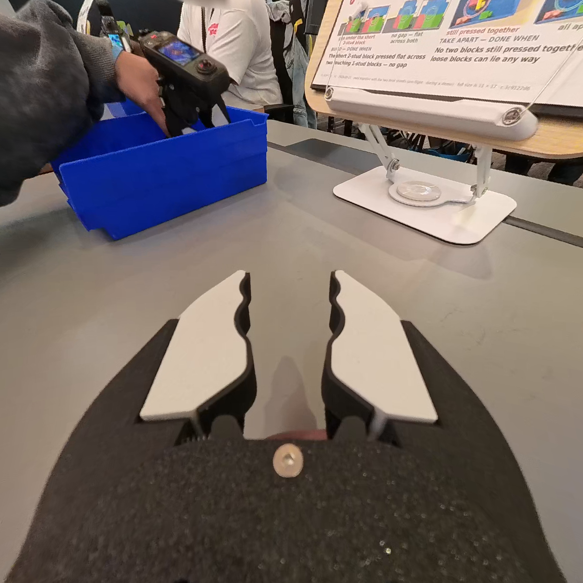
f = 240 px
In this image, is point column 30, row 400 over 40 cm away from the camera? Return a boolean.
false
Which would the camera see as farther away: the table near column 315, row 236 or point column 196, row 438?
the table near column 315, row 236
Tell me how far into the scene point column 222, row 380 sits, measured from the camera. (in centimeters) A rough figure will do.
7 cm
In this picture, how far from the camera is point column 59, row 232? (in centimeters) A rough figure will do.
36 cm
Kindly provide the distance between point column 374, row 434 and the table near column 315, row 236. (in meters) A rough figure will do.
0.28 m
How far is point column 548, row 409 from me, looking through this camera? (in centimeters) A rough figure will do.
16 cm
